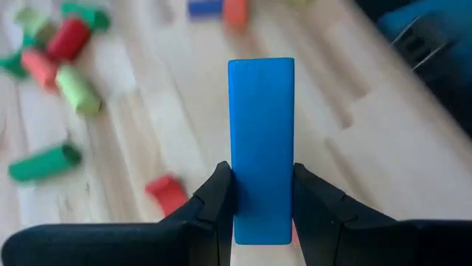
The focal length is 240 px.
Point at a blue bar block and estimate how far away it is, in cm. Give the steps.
Location: (261, 77)
Edges: (261, 59), (261, 244)
Size in pixels = 244 - 59 = 185 px
Real size ≈ 7.3 cm
Distance = focal length · real size / size in pixels = 240 · 7.3 / 185 = 9.5 cm
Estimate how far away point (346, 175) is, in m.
0.261
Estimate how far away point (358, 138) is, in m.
0.274
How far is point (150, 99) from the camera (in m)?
0.310
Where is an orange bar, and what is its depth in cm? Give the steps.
Location: (41, 67)
Edges: (34, 77), (50, 60)
Size in pixels = √((50 - 34)² + (77 - 60)²) = 23 px
Real size ≈ 3.0 cm
Distance = focal length · real size / size in pixels = 240 · 3.0 / 23 = 31.3 cm
